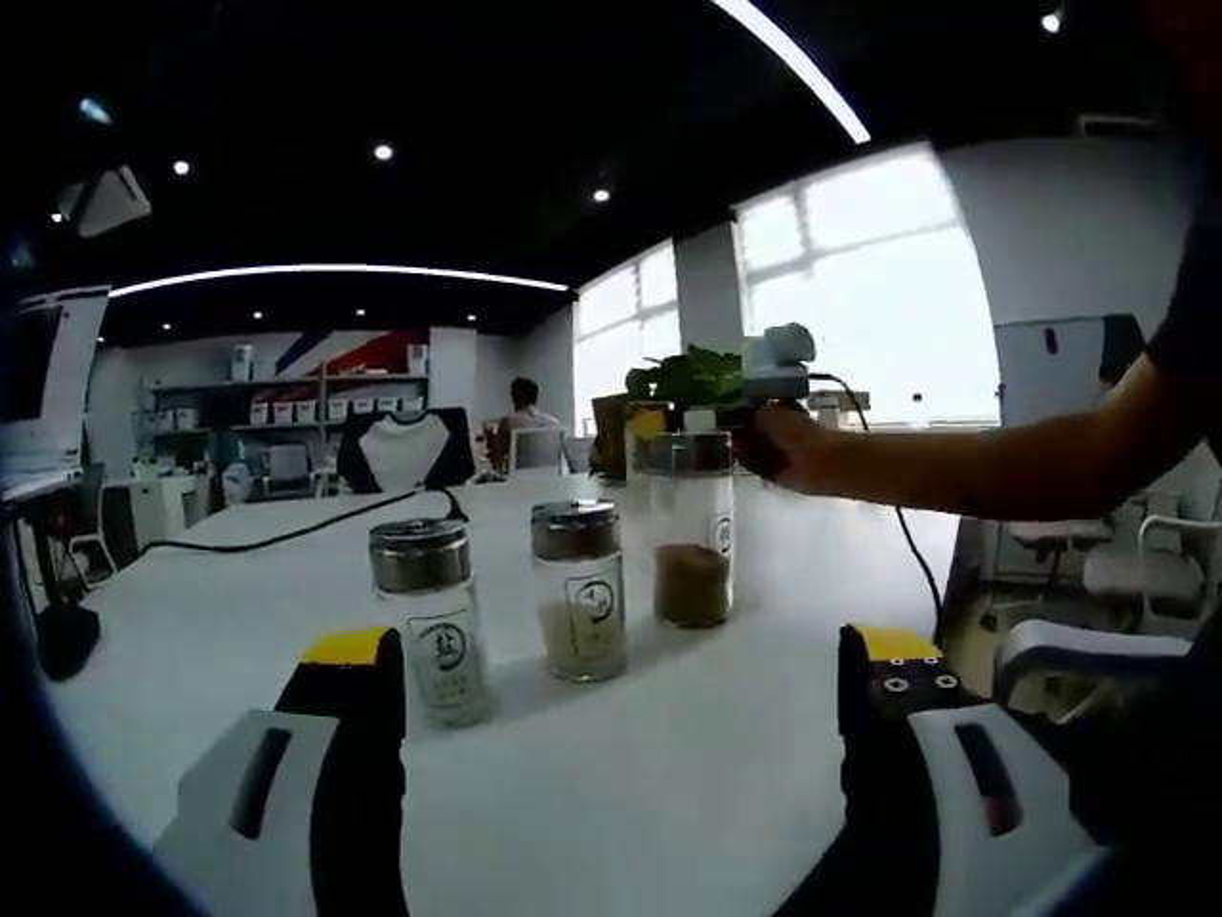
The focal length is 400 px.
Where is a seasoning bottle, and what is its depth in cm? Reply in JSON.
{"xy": [575, 533], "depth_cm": 18.0}
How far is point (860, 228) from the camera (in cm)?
192.8
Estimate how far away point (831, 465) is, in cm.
28.3
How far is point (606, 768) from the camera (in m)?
0.117
